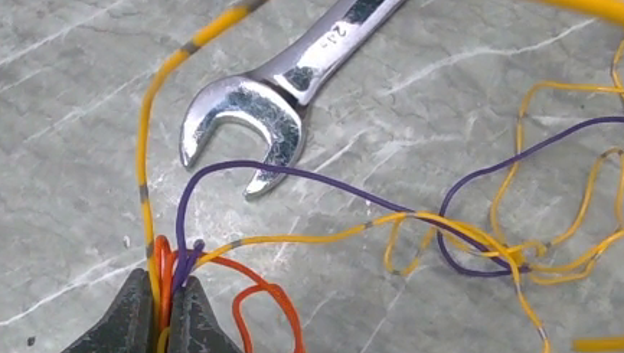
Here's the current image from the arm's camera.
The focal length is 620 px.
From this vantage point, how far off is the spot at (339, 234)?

24.8 cm

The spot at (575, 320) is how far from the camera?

24.6 cm

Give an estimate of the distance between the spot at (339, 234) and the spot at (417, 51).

8.1 cm

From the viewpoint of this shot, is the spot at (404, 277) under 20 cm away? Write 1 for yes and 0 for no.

0

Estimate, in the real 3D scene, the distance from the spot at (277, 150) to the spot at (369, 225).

4.6 cm

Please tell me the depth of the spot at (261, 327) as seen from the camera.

23.9 cm

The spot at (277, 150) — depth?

24.6 cm

